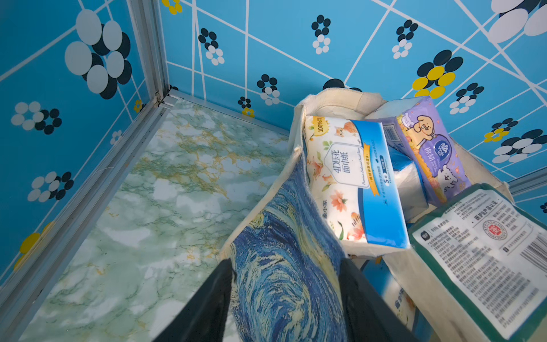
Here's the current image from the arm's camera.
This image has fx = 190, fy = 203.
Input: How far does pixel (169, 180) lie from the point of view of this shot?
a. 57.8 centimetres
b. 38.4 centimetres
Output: b
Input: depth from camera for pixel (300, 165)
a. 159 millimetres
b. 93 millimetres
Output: a
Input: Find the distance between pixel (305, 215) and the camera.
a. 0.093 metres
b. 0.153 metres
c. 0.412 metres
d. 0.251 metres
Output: b
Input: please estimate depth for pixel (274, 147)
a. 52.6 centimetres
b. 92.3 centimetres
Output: a
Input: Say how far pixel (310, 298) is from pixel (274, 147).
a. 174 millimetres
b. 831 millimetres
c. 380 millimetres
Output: c
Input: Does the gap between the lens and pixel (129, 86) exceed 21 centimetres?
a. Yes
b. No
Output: a
